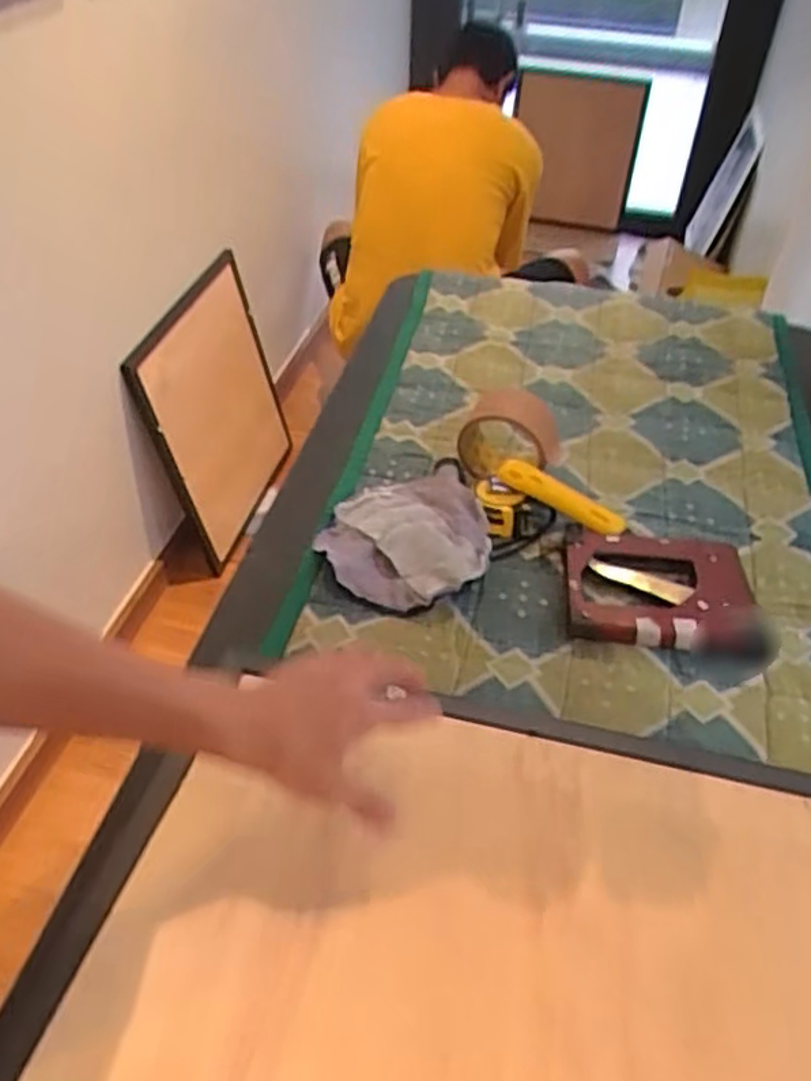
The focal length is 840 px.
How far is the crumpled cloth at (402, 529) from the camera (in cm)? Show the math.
Edge pixels: (335, 579), (478, 503)
Physical size ≈ 14.9 cm
Size in the image = √((478 - 335)² + (579 - 503)²) = 162 px
Distance = focal length · physical size / size in the image = 840 · 14.9 / 162 = 77.3 cm
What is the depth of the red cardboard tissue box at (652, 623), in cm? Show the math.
Edge pixels: (565, 592), (760, 609)
Physical size ≈ 16.9 cm
Size in the image = √((760 - 565)² + (609 - 592)²) = 196 px
Distance = focal length · physical size / size in the image = 840 · 16.9 / 196 = 72.4 cm
